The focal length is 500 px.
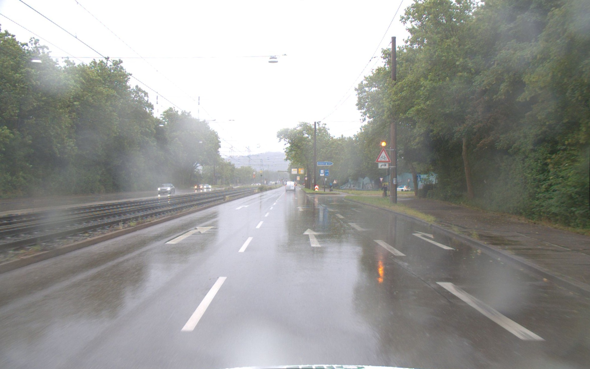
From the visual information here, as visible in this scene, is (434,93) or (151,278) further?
(434,93)

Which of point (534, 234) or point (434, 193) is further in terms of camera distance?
point (434, 193)

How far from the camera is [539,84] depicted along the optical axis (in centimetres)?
1750

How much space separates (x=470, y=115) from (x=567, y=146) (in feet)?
32.0

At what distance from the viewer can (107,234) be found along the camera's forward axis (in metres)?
13.4

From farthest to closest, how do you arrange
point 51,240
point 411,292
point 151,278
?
point 51,240 > point 151,278 > point 411,292

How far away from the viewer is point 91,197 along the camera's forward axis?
183ft

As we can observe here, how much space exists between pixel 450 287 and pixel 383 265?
29.2m

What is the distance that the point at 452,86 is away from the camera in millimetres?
28423

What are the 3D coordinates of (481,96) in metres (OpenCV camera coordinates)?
(9.70, -4.31, 26.45)

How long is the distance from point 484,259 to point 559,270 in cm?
203

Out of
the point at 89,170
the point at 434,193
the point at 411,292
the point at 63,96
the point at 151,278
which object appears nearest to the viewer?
the point at 411,292

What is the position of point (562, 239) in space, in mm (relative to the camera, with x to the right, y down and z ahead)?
(7144, 1501, 13480)

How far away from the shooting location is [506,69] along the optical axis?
78.0 feet

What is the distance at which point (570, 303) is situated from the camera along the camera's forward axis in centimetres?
682

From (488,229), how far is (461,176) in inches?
859

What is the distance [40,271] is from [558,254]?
10405 mm

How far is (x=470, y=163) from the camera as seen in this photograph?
111 ft

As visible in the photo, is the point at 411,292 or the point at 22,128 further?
the point at 22,128

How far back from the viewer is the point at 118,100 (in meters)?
63.1

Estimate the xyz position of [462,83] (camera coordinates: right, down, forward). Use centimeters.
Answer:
(927, -529, 2824)

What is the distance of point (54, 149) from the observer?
52495 millimetres

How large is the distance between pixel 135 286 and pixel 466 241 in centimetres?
1007
